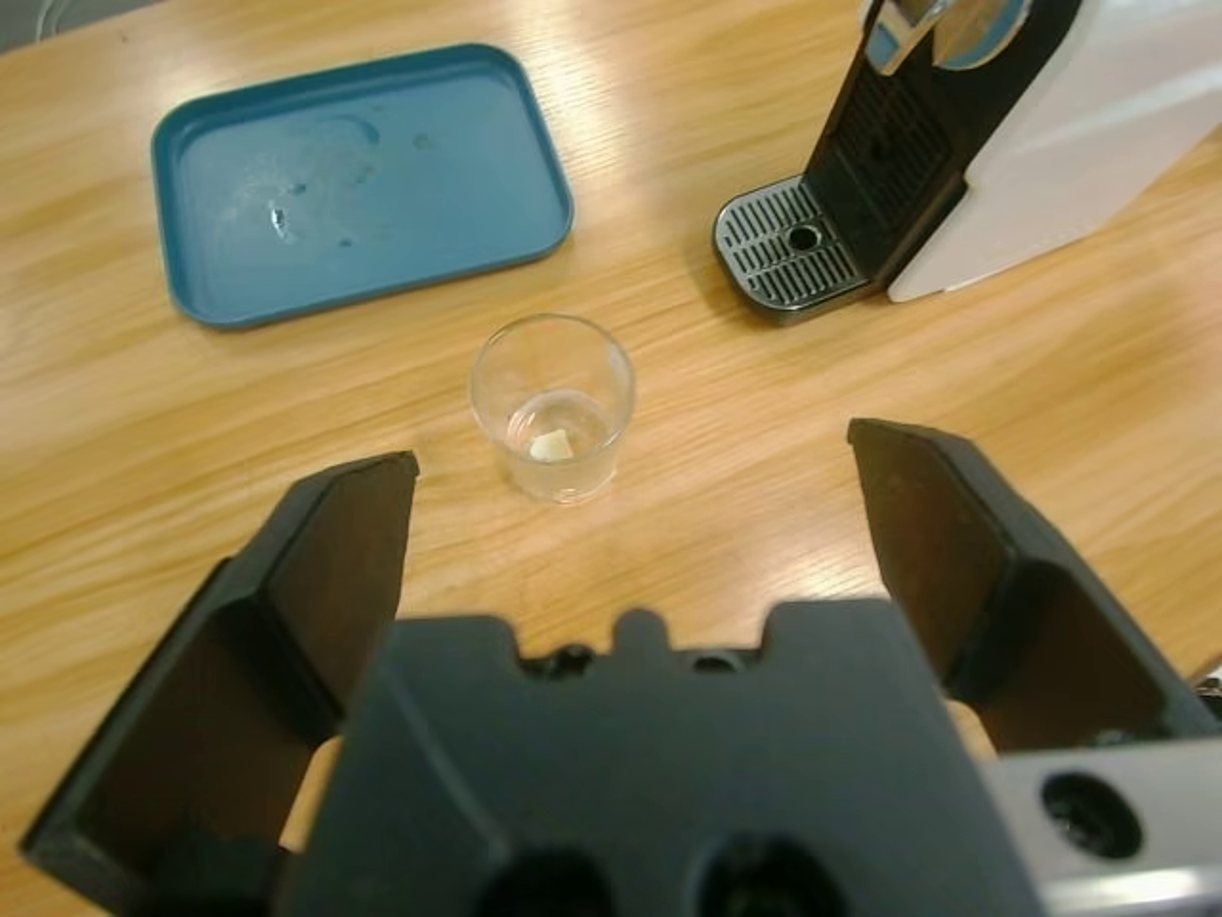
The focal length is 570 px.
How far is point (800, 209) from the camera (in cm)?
34.9
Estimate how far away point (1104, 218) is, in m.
0.36
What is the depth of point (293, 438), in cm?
31.5
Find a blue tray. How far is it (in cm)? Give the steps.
Location: (358, 176)
Opposite edges: (159, 228), (549, 136)
Apparent size = √((549 - 159)² + (228 - 136)²) = 401 px
True size ≈ 24.2 cm
Distance = focal length · true size / apparent size = 570 · 24.2 / 401 = 34.4 cm
